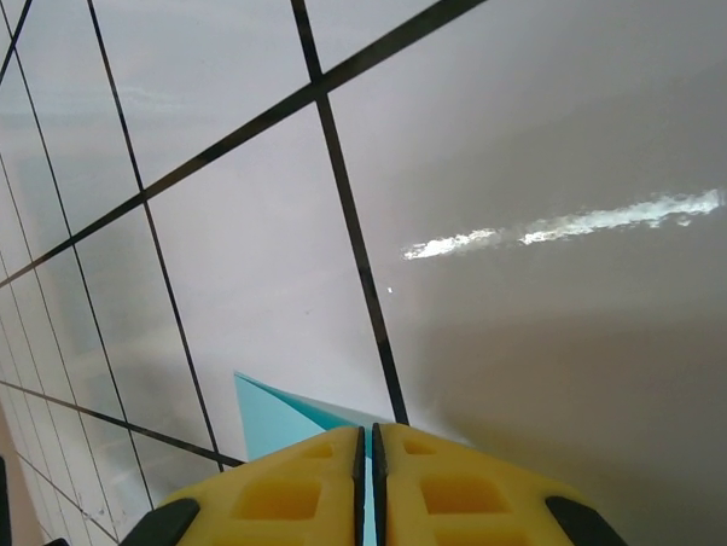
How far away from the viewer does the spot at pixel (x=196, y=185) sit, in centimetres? 14.3 centimetres
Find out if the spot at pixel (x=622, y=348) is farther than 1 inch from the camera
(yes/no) yes
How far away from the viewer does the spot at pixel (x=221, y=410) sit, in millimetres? 167 millimetres
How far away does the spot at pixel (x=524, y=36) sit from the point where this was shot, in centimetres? 6.9 centimetres
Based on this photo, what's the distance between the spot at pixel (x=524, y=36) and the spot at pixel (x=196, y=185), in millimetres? 104 millimetres
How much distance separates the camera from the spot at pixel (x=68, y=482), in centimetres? 41.1 centimetres
